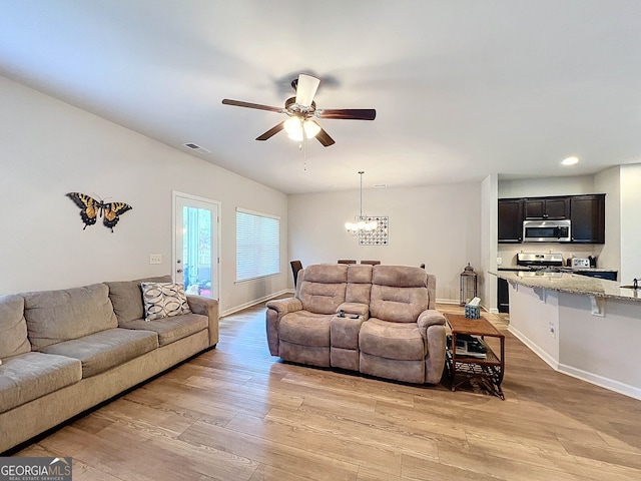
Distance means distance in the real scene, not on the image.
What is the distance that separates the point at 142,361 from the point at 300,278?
6.54ft

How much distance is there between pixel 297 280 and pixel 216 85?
8.21 feet

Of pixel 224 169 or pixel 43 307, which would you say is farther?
pixel 224 169

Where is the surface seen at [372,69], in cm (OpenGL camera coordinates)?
(40, 133, -210)

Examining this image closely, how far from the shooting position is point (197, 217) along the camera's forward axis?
4441 millimetres

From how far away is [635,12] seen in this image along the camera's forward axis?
1.57m

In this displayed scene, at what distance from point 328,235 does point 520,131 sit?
461 centimetres

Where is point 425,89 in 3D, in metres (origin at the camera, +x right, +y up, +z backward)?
(0.92, 1.32, -2.37)

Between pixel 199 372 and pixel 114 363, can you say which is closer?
pixel 114 363

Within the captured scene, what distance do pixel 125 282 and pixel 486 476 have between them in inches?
146

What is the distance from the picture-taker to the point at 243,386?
101 inches

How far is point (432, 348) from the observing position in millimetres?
2539

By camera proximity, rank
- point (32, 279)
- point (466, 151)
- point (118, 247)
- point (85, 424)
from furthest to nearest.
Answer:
point (466, 151) > point (118, 247) > point (32, 279) > point (85, 424)

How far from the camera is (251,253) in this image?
589cm

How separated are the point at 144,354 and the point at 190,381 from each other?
1.66 feet

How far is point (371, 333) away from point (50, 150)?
3.62 meters

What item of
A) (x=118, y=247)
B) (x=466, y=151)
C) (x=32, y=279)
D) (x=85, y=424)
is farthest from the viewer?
(x=466, y=151)

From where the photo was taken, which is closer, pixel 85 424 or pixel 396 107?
pixel 85 424

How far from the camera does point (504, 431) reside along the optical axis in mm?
1950

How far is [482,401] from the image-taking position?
2330 millimetres

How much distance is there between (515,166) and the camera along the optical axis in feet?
15.3

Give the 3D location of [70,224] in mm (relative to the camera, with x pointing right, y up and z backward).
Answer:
(-2576, 160, -2787)

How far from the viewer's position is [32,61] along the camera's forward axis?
6.85 ft
